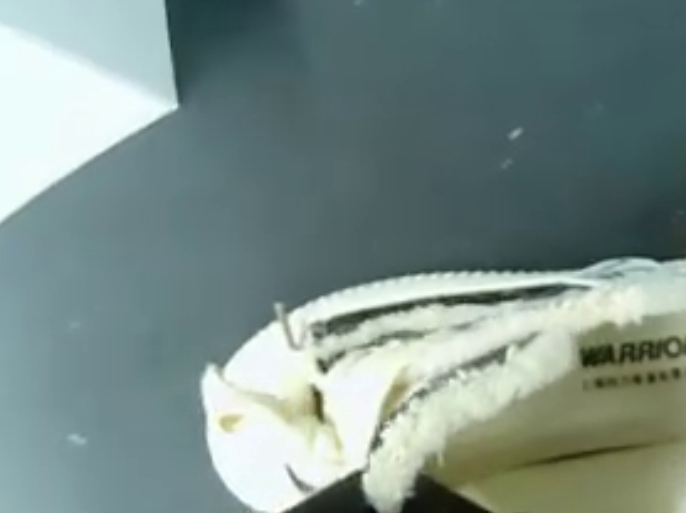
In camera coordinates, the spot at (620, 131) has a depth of 0.207 metres.
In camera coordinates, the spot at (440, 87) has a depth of 0.235 metres.
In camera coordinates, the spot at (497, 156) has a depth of 0.225 metres.
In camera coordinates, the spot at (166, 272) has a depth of 0.276 metres.
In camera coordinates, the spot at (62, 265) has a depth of 0.305 metres.
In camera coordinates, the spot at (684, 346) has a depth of 0.172 metres.
